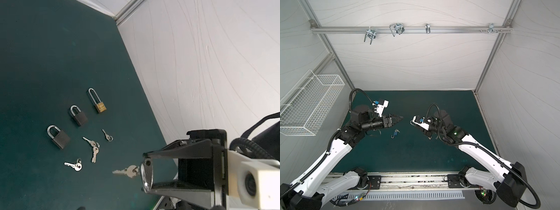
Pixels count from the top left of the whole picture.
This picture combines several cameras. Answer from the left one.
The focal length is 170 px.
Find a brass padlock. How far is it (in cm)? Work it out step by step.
Location: (98, 103)
Edges: (89, 88), (102, 111)
Size in pixels = sqrt((102 - 89)**2 + (111 - 88)**2) = 26 px
Real size ~ 7.7 cm
Distance = focal length * real size / size in pixels = 170 * 7.7 / 26 = 50.3 cm
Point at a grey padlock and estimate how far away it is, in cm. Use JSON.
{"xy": [58, 138], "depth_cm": 36.8}
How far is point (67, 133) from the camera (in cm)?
40.1
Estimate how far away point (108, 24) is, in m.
0.721
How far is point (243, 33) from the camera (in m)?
0.612
